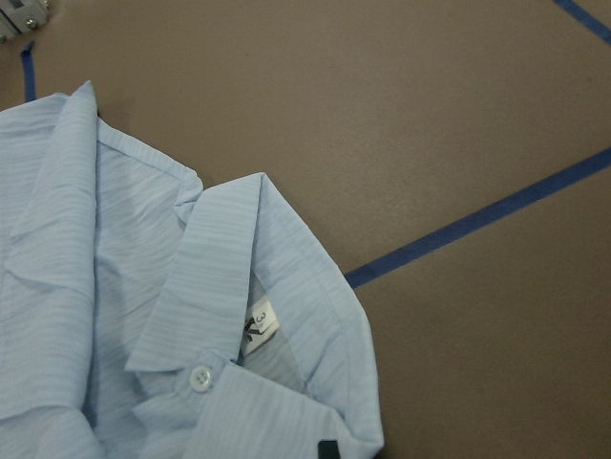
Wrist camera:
Input: The surface at (71, 144) — depth?
A. 703 millimetres B. 335 millimetres
Output: B. 335 millimetres
Input: Tell me the distance from the viewpoint to the surface at (97, 54).
A. 390 millimetres B. 814 millimetres C. 564 millimetres D. 1176 millimetres
Output: A. 390 millimetres
Input: Does the surface at (315, 48) sit beyond the 800 millimetres mark from the camera?
A. No B. Yes
Output: A. No
